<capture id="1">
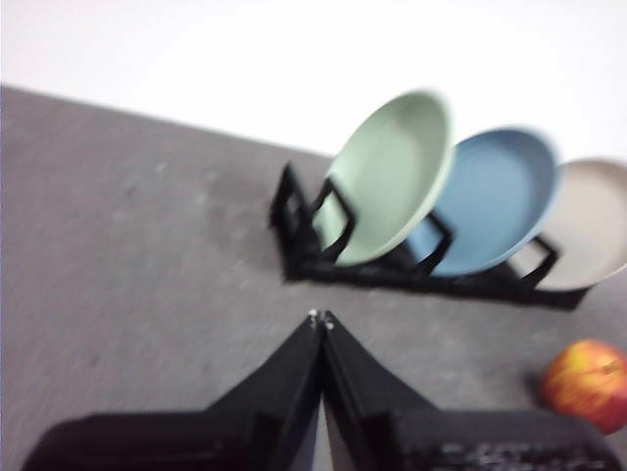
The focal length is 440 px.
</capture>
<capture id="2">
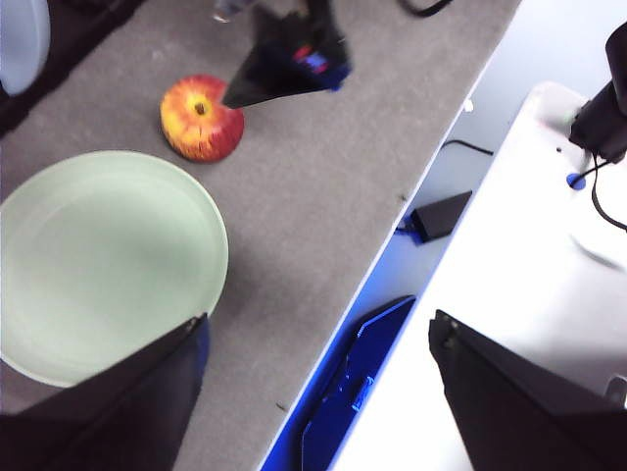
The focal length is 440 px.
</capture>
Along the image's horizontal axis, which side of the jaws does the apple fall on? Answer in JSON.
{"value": "left"}
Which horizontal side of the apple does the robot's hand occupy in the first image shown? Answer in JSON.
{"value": "left"}
